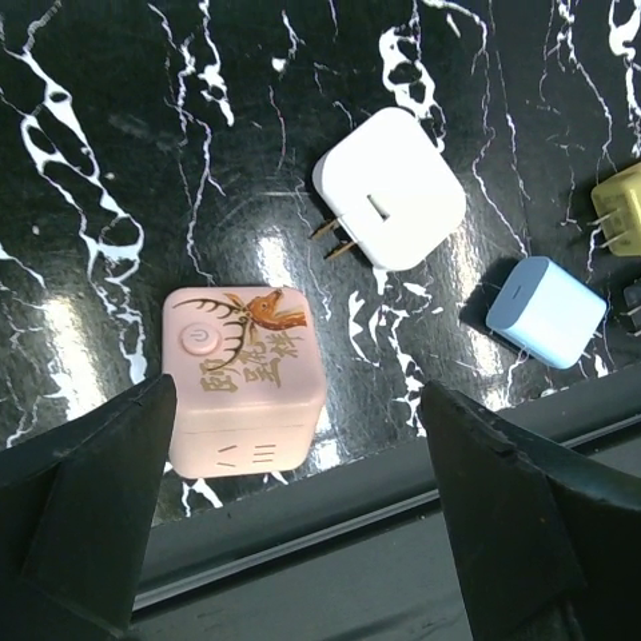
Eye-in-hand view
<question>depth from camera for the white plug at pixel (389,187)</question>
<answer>0.235 metres</answer>
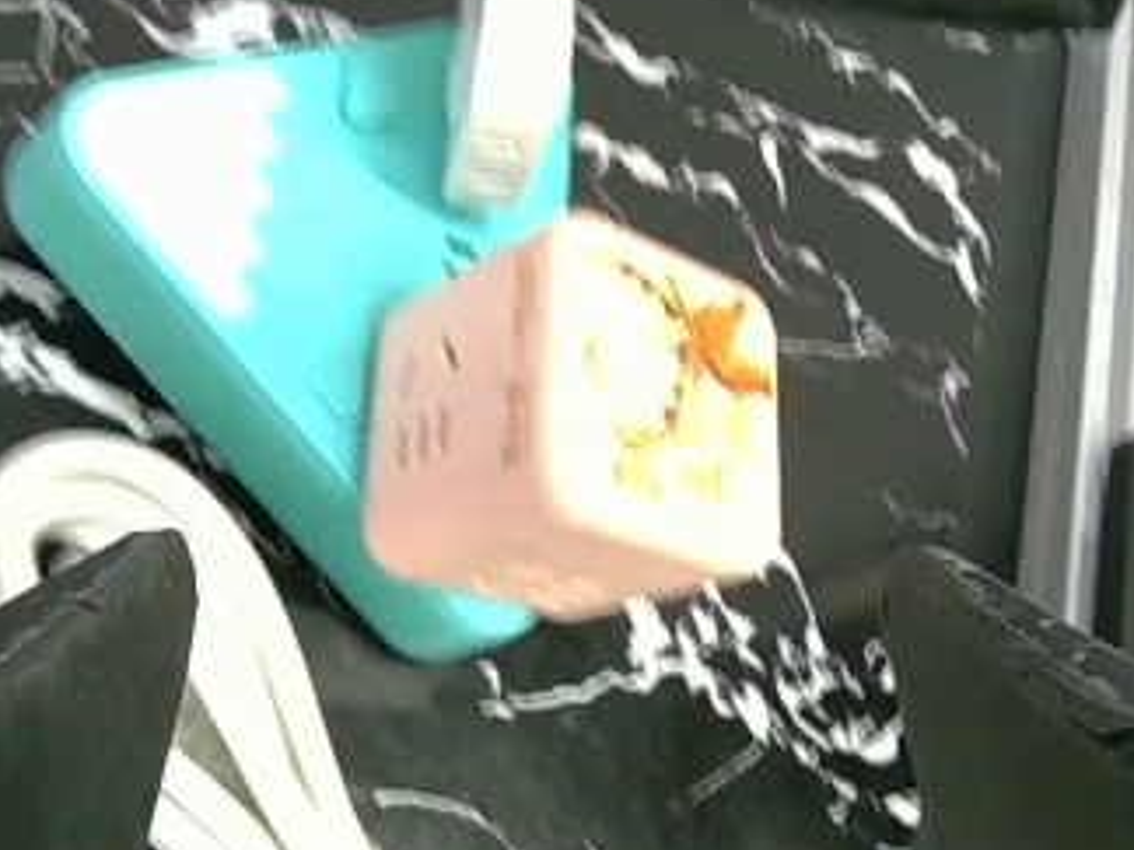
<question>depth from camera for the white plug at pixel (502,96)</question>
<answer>0.255 metres</answer>
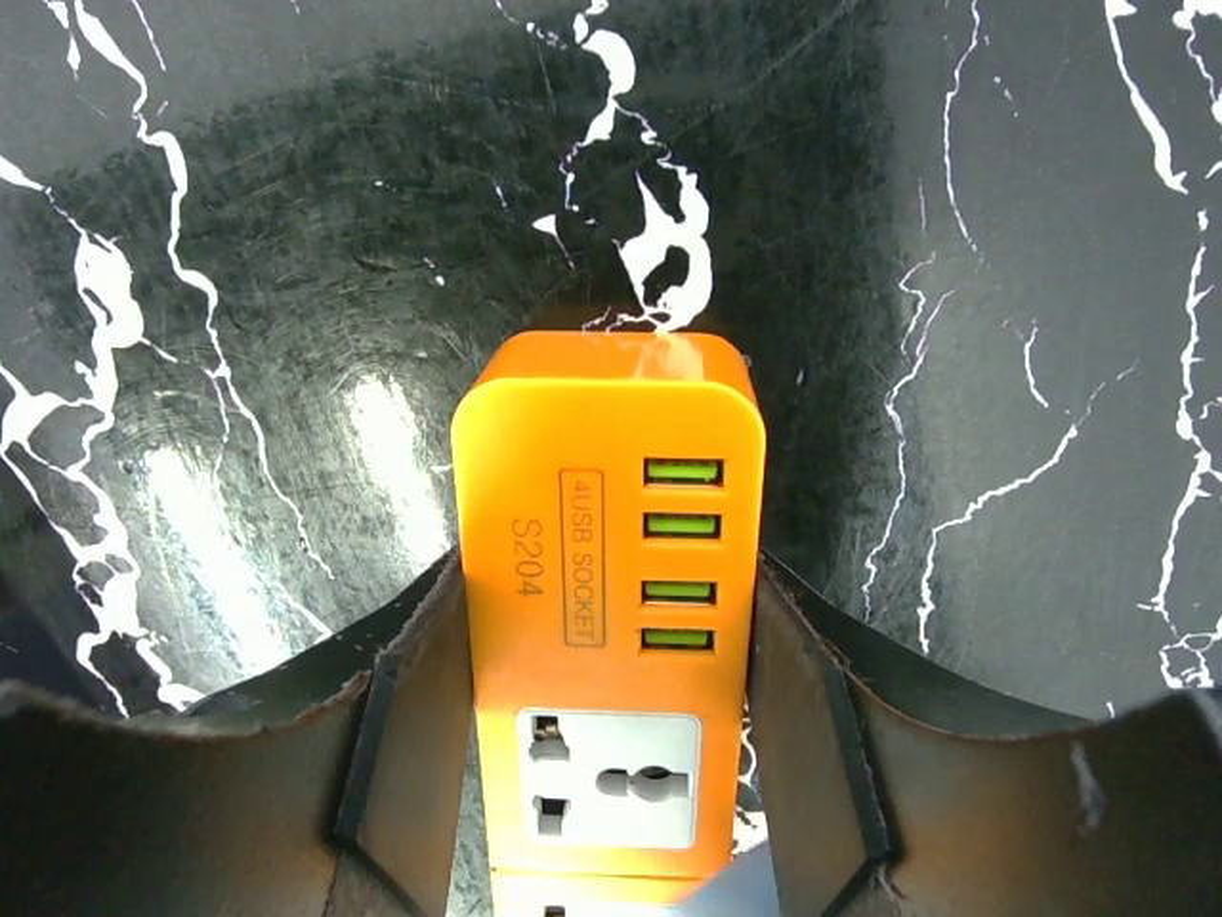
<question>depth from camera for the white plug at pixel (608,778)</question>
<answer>0.142 metres</answer>
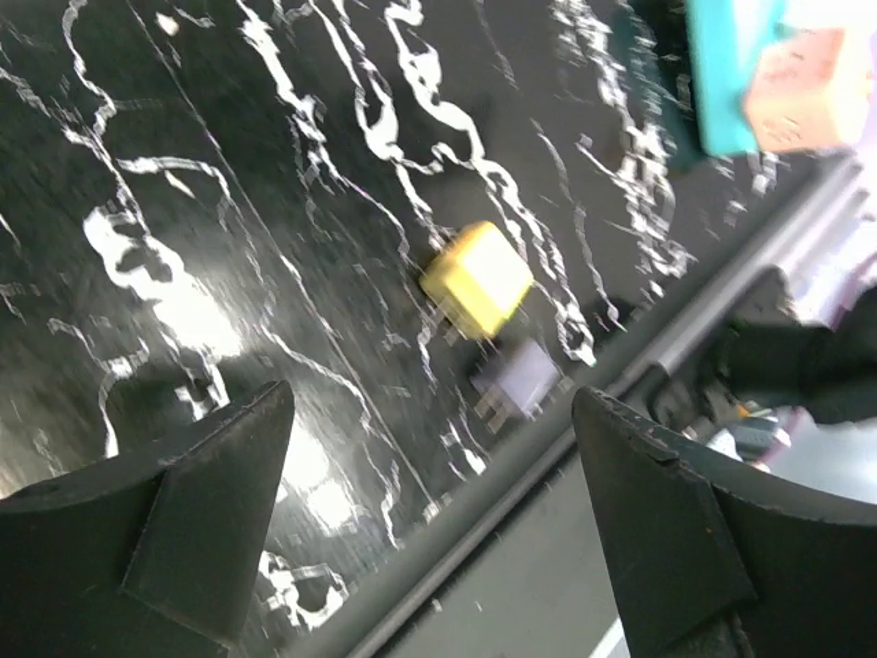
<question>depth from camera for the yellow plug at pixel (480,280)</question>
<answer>0.266 metres</answer>
